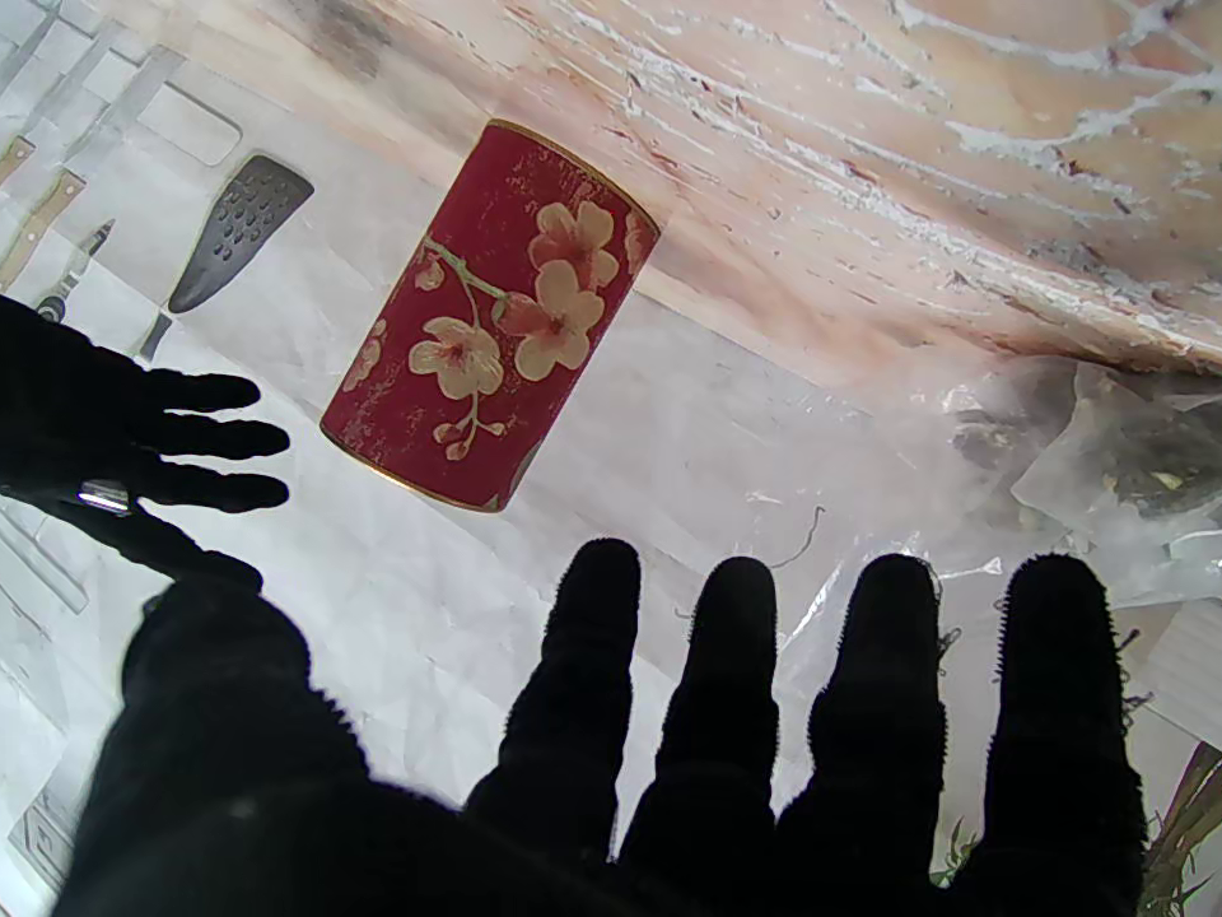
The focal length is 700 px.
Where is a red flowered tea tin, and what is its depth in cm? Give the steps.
Position in the image: (541, 237)
Opposite edges: (401, 482), (583, 162)
Size in pixels = sqrt((583 - 401)^2 + (482 - 162)^2) = 368 px
Physical size: about 16.1 cm
Depth = focal length * physical size / size in pixels = 700 * 16.1 / 368 = 30.6 cm
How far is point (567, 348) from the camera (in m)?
0.321
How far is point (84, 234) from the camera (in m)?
0.655
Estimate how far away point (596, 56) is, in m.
0.214
